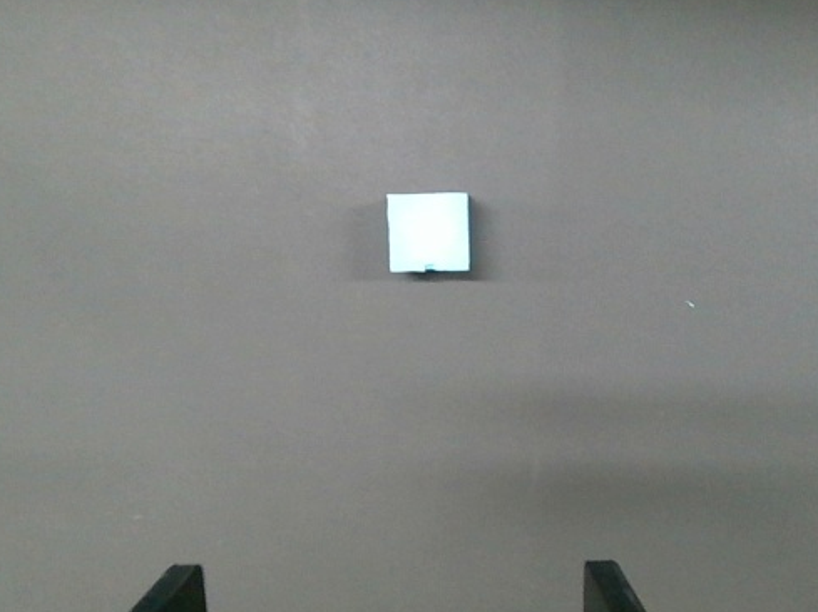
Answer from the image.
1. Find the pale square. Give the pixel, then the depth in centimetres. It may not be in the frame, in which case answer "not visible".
x=427, y=231, 53 centimetres
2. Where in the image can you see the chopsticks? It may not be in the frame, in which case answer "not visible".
not visible
